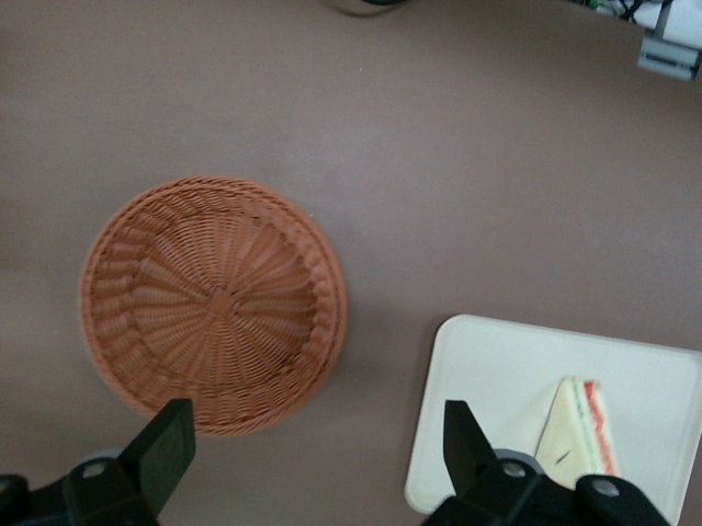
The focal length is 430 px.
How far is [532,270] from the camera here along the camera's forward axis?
54.0cm

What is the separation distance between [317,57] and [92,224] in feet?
1.097

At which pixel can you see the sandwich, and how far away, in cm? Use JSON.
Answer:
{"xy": [581, 433], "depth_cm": 50.4}

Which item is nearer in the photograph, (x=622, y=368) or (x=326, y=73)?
(x=326, y=73)

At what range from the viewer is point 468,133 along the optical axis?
0.518m

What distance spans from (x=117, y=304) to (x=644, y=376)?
0.670 m

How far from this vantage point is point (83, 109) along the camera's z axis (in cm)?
49.4

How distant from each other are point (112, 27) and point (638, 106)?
63.8cm

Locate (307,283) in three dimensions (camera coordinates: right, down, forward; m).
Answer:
(-0.056, 0.017, 0.512)

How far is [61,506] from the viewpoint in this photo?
0.314 feet

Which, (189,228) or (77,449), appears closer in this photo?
(189,228)

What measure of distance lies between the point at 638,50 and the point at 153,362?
703mm

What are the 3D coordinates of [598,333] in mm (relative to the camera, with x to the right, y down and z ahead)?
(319, 85, 552)

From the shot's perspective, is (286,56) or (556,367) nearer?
(286,56)

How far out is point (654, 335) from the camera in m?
0.556

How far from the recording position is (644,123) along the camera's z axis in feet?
1.733

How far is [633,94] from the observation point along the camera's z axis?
0.524 metres

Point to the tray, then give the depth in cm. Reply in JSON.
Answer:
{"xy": [494, 373], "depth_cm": 54.9}

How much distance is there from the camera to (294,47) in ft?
1.636

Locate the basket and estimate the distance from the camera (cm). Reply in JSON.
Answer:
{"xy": [214, 300], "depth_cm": 51.1}
